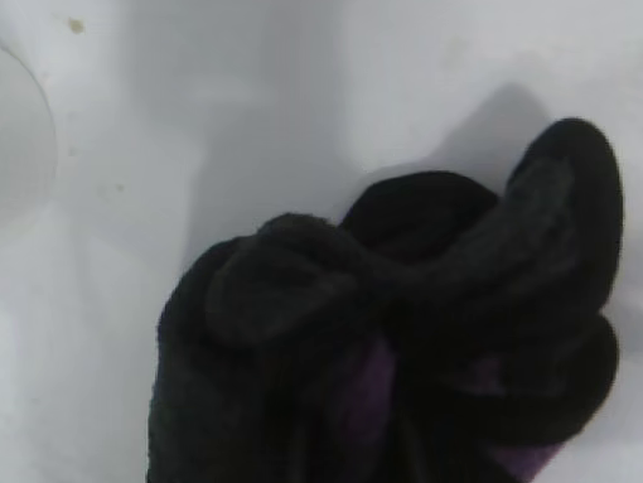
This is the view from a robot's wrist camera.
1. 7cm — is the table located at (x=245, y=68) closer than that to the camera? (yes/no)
no
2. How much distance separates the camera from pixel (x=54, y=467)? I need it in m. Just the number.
0.163
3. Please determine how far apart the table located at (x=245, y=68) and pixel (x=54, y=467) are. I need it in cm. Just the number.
10.8
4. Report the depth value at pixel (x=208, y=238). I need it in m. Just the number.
0.143
